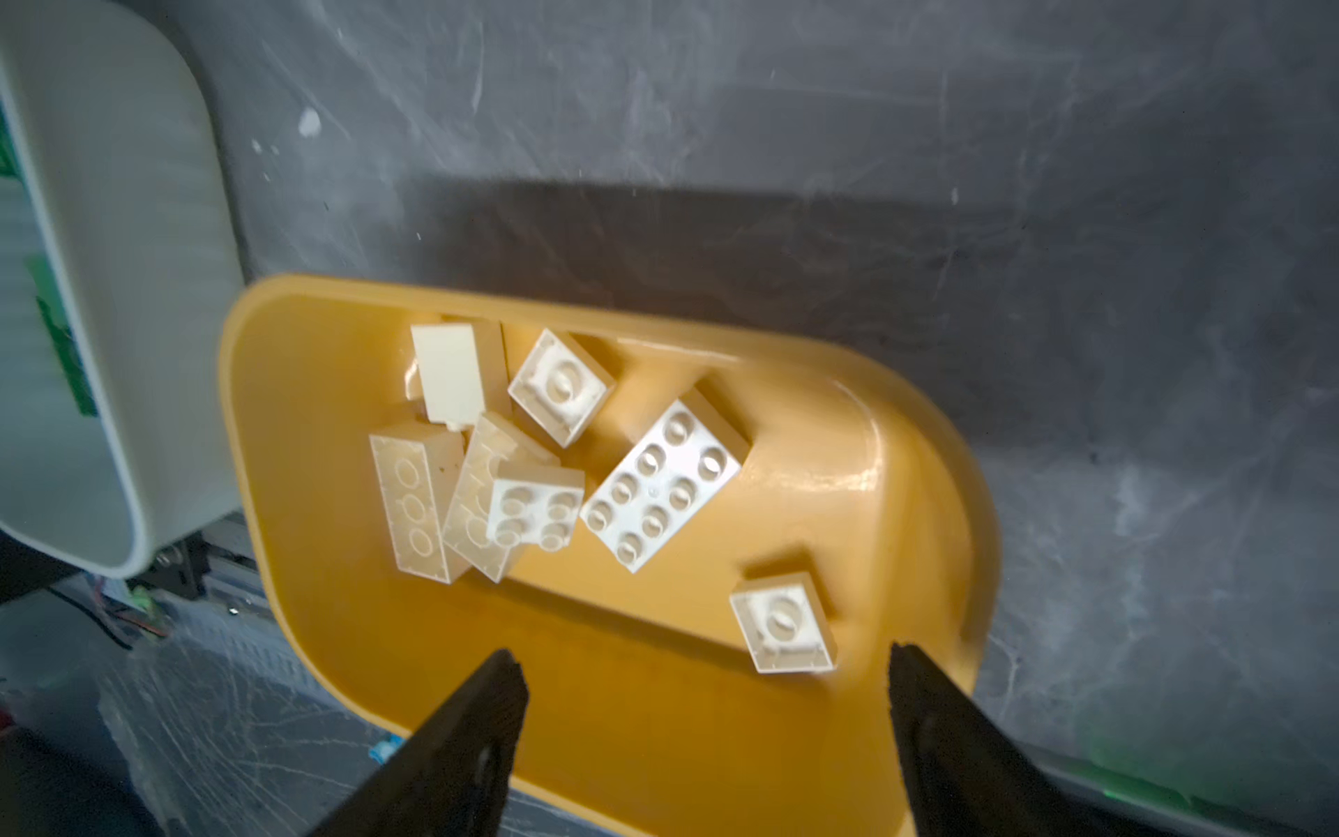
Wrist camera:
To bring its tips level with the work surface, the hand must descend 9.1 cm.
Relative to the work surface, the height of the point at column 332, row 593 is 5.6 cm.
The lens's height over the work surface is 16.3 cm.
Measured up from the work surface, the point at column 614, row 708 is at 3.4 cm.
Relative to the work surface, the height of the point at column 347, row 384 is 3.4 cm.
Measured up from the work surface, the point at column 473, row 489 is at 2.4 cm.
